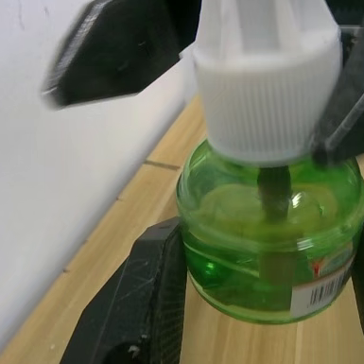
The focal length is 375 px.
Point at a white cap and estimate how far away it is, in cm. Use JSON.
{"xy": [266, 91], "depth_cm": 5.9}
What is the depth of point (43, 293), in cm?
29.3
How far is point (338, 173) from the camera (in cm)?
7.4
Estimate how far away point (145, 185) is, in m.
0.41
